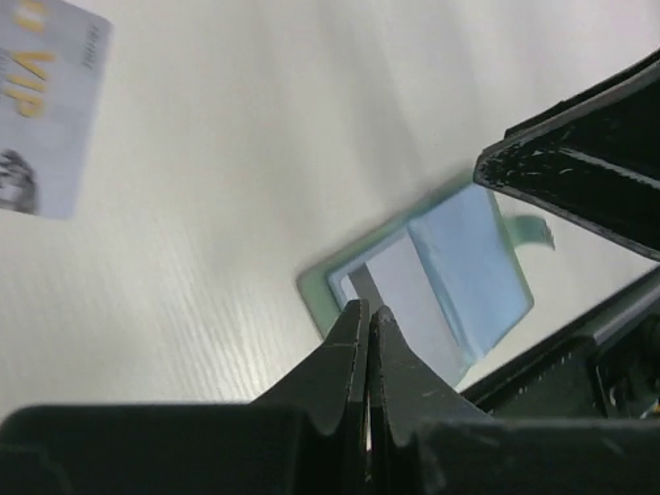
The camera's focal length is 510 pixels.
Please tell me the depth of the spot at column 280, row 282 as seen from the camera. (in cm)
About 24.4 cm

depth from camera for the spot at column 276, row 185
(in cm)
About 24.9 cm

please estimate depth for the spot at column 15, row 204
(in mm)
About 188 mm

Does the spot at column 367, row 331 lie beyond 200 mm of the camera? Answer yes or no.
No

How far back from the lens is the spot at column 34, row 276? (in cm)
About 18.9 cm

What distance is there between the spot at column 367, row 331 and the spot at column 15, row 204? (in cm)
About 14.4 cm

